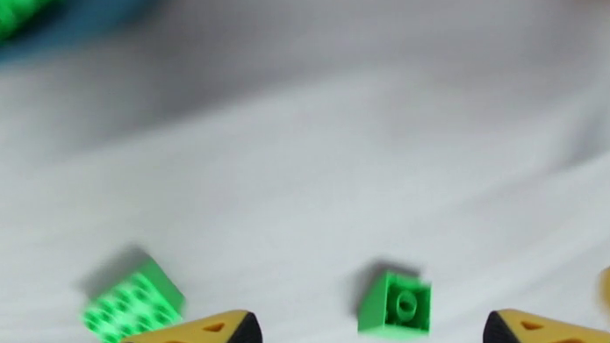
<question>Left or right of the claw is the green square brick at pixel (394, 310)?</question>
<answer>Right</answer>
<question>The green square brick at pixel (394, 310) — how far ahead of the fingertips along the approach axis (millimetres)?</question>
<answer>70 mm</answer>
